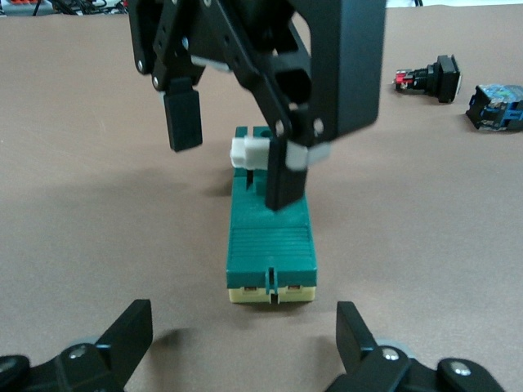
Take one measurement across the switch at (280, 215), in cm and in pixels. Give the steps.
True span ≈ 4.2 cm
Opposite edges: (230, 215), (308, 215)
Span in pixels = 308 - 230 = 78 px
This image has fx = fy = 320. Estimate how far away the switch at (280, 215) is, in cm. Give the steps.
Depth = focal length × true span / span in pixels = 320 × 4.2 / 78 = 17.2 cm
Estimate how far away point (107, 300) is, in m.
0.166
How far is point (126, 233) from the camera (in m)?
0.200
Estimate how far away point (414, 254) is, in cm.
18.6
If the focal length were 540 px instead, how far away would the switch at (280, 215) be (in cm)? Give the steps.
Depth = focal length × true span / span in pixels = 540 × 4.2 / 78 = 29.1 cm
